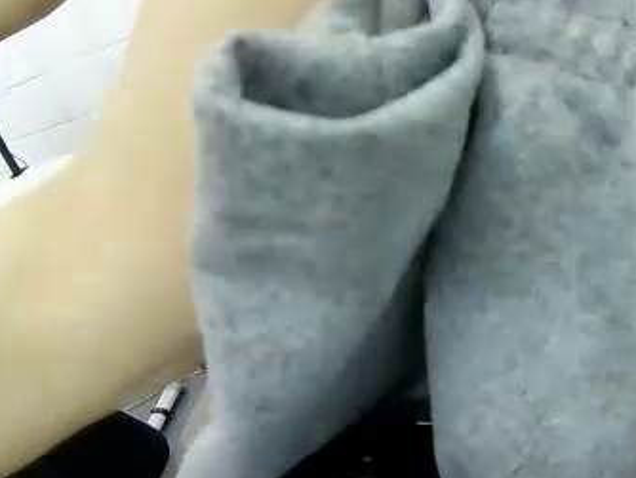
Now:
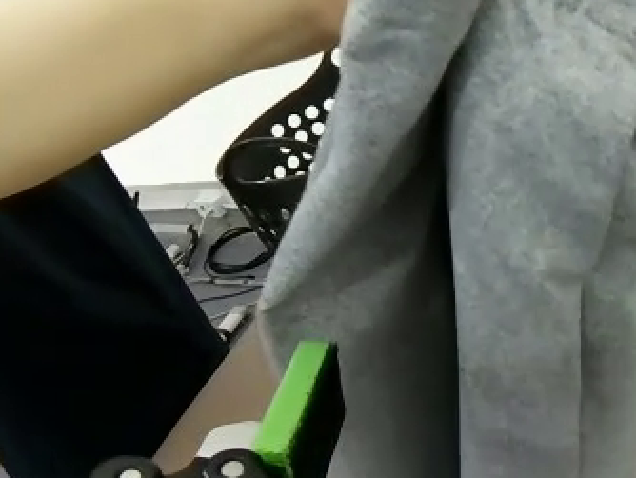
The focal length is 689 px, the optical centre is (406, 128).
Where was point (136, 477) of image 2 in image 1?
on the gripper
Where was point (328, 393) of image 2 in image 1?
on the gripper
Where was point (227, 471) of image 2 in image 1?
on the gripper
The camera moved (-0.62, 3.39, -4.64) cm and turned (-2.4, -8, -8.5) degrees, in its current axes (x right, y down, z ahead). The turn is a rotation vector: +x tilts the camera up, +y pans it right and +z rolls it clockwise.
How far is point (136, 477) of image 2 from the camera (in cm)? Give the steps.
Match in image 1: it moves with the camera, so can't triangulate
Depth by eye ≈ 8.9 cm
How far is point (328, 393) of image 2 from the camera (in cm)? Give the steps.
Match in image 1: it moves with the camera, so can't triangulate
Depth by eye ≈ 11.7 cm
